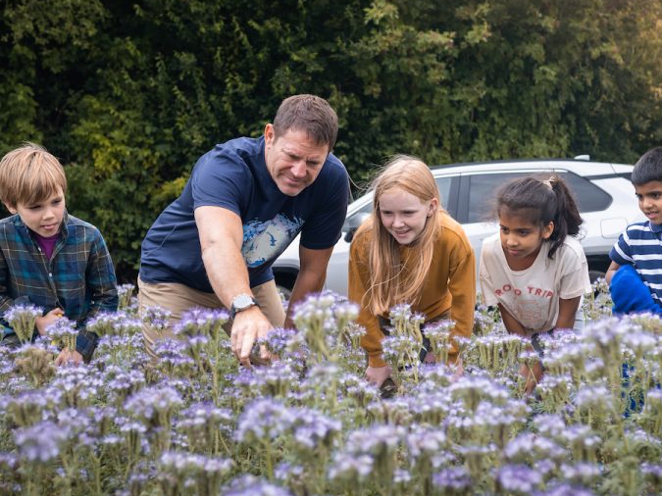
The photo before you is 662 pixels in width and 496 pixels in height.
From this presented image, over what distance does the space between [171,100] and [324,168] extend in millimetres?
7206

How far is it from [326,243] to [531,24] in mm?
8864

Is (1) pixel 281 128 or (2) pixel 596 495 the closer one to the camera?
(2) pixel 596 495

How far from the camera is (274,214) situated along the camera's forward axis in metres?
4.47

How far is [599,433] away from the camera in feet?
9.41

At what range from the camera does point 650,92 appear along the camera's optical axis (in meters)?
14.0

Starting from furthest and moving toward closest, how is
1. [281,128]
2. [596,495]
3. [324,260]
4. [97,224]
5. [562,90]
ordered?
[562,90] > [97,224] > [324,260] > [281,128] > [596,495]

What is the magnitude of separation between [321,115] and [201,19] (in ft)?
25.4

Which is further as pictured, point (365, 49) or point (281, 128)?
point (365, 49)

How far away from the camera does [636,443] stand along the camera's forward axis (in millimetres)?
2736

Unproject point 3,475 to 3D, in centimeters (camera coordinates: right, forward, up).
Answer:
(-124, 297, -86)

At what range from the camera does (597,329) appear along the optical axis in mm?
2545

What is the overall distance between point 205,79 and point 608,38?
6.89 meters

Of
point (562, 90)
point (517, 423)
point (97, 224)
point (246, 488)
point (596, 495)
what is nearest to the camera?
point (246, 488)

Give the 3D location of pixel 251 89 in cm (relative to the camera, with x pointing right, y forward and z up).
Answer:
(-114, 1115, 228)

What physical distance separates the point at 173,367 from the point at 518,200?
86.5 inches

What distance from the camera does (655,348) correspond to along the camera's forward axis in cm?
284

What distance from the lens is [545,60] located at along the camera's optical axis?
1283 centimetres

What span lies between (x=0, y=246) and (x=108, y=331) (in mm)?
1074

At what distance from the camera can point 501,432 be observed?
256cm

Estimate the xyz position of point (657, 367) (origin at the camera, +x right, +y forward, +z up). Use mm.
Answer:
(1388, 3272, -506)

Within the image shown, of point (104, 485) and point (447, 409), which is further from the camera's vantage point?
point (104, 485)

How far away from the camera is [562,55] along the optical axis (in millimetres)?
12761
